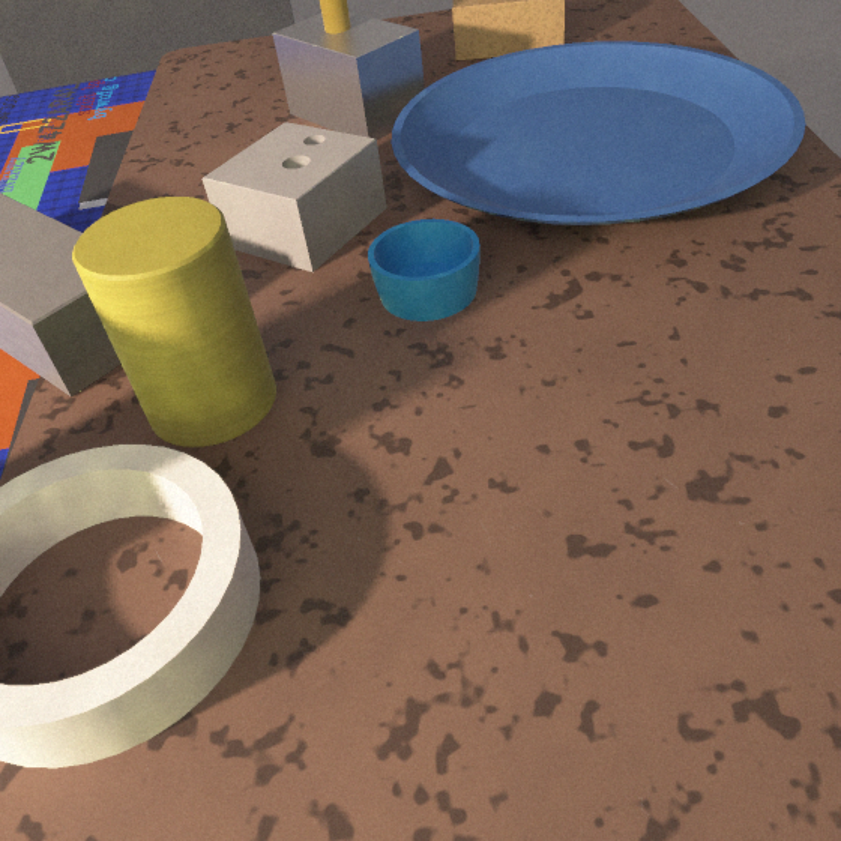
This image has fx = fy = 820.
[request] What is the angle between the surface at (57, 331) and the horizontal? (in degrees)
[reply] 90
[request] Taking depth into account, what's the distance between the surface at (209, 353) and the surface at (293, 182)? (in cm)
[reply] 12.5
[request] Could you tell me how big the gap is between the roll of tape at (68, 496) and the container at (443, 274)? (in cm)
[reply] 11.4
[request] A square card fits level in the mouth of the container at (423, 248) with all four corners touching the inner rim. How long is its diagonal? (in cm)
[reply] 4.2
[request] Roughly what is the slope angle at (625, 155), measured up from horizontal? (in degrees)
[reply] 0
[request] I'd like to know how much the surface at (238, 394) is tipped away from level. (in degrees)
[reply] 90
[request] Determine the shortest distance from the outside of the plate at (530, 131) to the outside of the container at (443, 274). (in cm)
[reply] 1.6
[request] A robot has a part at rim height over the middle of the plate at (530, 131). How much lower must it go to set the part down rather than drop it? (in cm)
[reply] 1.5
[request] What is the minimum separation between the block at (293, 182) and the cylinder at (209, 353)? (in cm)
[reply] 6.6
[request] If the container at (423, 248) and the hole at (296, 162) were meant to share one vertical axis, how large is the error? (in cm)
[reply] 8.4
